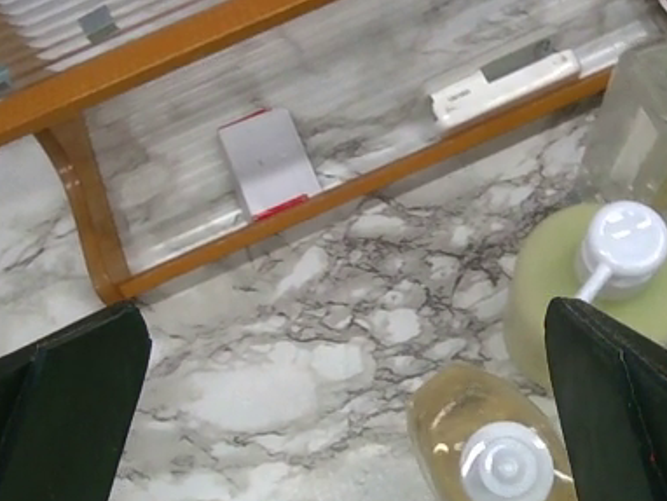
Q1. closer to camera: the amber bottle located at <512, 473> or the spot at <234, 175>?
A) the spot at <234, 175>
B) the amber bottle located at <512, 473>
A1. B

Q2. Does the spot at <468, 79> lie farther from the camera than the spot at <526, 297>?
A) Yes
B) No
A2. A

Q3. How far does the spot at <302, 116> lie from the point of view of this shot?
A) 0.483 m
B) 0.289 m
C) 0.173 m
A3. A

